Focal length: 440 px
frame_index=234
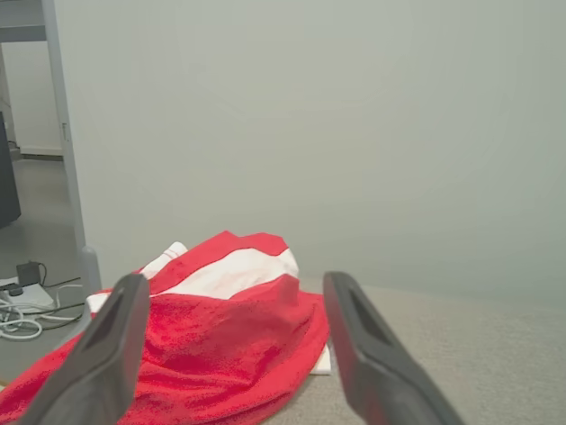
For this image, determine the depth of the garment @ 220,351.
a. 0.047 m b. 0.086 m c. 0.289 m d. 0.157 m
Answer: c. 0.289 m
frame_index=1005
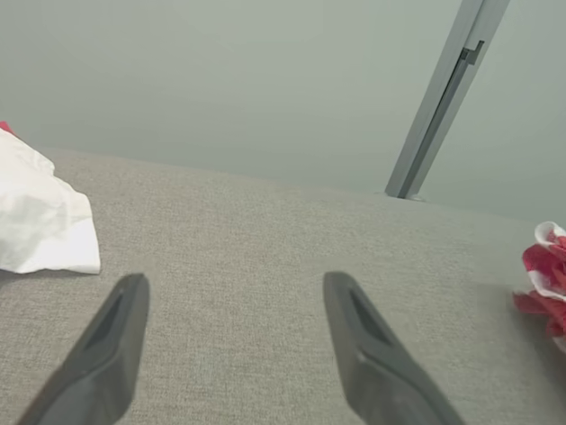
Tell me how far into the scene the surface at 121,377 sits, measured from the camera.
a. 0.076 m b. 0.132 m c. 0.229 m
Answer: a. 0.076 m
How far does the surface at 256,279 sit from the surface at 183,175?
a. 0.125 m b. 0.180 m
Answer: b. 0.180 m
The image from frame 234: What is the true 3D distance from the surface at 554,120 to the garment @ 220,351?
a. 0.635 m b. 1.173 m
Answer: a. 0.635 m
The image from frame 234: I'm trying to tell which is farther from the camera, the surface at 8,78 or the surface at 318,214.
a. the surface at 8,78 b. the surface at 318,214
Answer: a. the surface at 8,78
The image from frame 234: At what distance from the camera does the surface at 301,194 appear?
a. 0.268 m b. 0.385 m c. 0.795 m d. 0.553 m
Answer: c. 0.795 m
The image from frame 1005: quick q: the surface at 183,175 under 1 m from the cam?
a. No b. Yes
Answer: b. Yes
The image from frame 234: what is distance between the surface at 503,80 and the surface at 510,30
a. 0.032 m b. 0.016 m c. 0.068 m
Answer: c. 0.068 m
